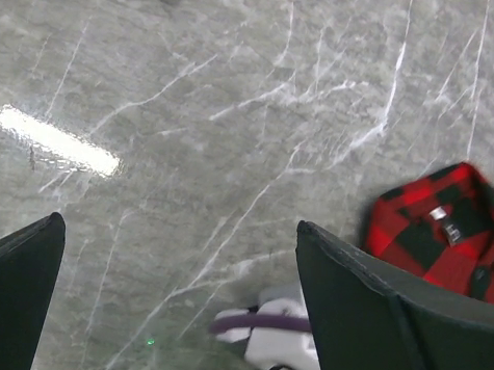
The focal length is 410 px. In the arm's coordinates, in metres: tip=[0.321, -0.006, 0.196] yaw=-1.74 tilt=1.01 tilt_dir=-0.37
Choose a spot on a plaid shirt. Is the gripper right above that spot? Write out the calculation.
Plaid shirt: at (447, 228)
Where the gripper would land: (119, 223)
Gap right in the picture ≈ 0.299 m
Gap up in the picture ≈ -0.004 m
Picture right, in the arm's axes = (cos(yaw), sin(yaw)) = (cos(-1.74), sin(-1.74)) = (-0.168, -0.986)
Picture up, in the arm's axes = (-sin(yaw), cos(yaw)) = (0.986, -0.168)
Move = gap right · picture right + gap up · picture up = 0.299 · (-0.168, -0.986) + (-0.004) · (0.986, -0.168) = (-0.054, -0.294) m
New position = tip + move = (0.321, -0.006) + (-0.054, -0.294) = (0.267, -0.300) m
Length of the move = √((-0.054)² + (-0.294)²) = 0.299 m
Lined up (within 0.02 m)? 0.299 ≥ 0.02, so no
